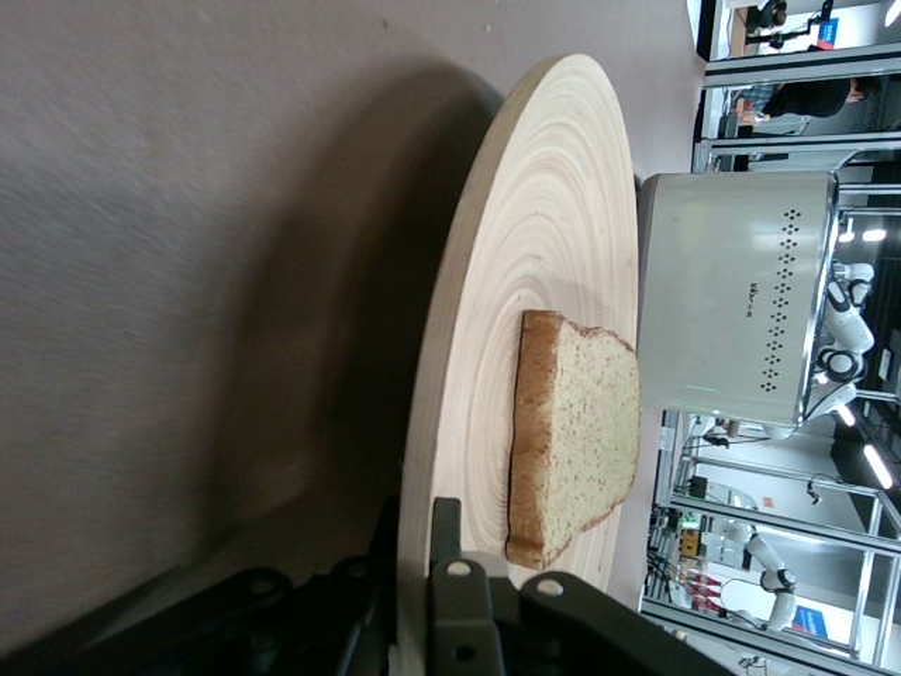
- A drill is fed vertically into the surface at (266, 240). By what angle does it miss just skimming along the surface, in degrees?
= 90
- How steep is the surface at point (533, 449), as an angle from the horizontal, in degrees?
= 82
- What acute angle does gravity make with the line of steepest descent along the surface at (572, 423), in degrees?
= 82
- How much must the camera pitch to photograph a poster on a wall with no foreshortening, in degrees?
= 26
